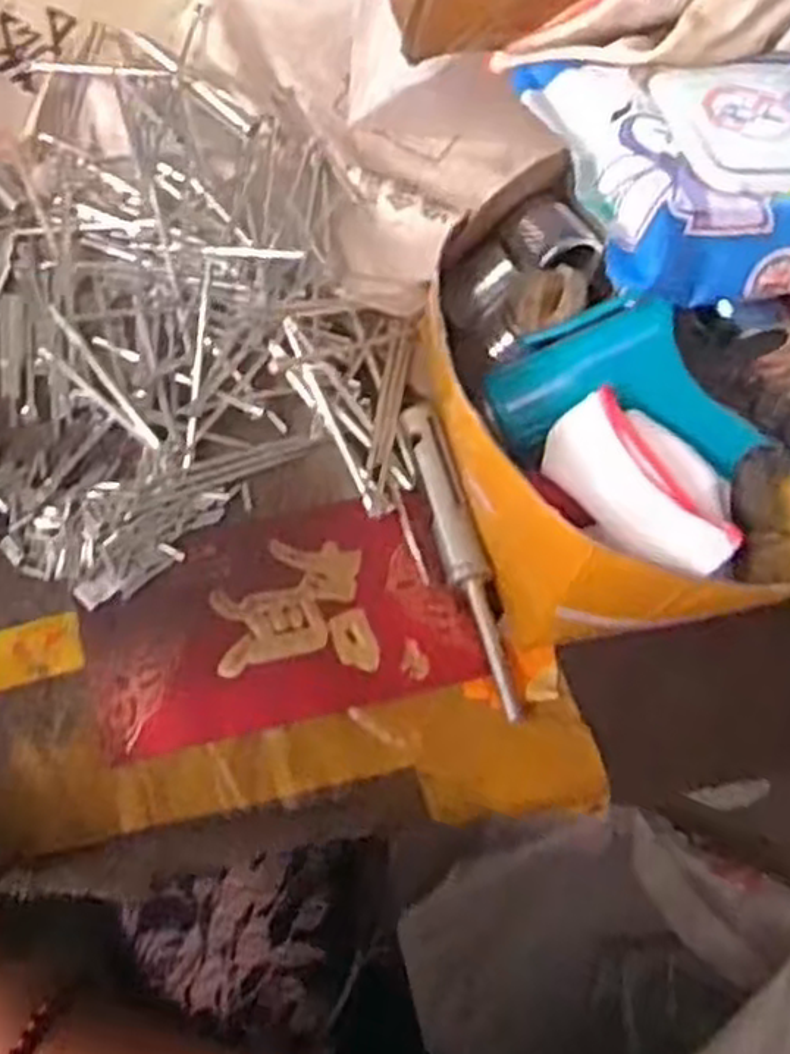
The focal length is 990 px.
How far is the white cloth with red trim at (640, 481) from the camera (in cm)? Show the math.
Edge pixels: (554, 423), (732, 559)
Physical span parallel to the image plane ≈ 7.5 cm
Span in pixels = √((732 - 554)² + (559 - 423)²) = 224 px
Depth = focal length × physical span / span in pixels = 990 × 7.5 / 224 = 33.1 cm
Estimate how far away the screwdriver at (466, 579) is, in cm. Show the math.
Edge pixels: (410, 406), (516, 720)
Physical span parallel to the image plane ≈ 13.6 cm
Span in pixels = √((516 - 410)² + (720 - 406)²) = 331 px
Depth = focal length × physical span / span in pixels = 990 × 13.6 / 331 = 40.7 cm
